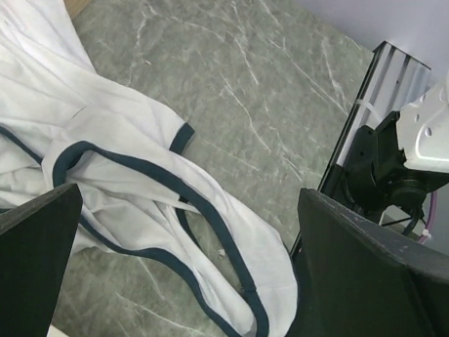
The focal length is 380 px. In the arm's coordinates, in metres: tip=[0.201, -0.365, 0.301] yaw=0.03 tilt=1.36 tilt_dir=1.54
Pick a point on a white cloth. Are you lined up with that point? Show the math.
White cloth: at (6, 115)
Going straight down, the gripper lands at: (128, 287)
Gap right in the image: about -0.146 m
Gap up in the image: about 0.158 m
Image right, in the arm's axes = (cos(yaw), sin(yaw)) = (cos(0.03), sin(0.03)) = (1.000, 0.030)
Image up, in the arm's axes = (-sin(yaw), cos(yaw)) = (-0.030, 1.000)
Move = gap right * image right + gap up * image up = -0.146 * (1.000, 0.030) + 0.158 * (-0.030, 1.000) = (-0.151, 0.154) m
New position = tip + move = (0.201, -0.365) + (-0.151, 0.154) = (0.050, -0.211) m
Length of the move = sqrt((-0.151)^2 + 0.154^2) = 0.216 m
Lined up (within 0.02 m)? 0.216 >= 0.02, so no
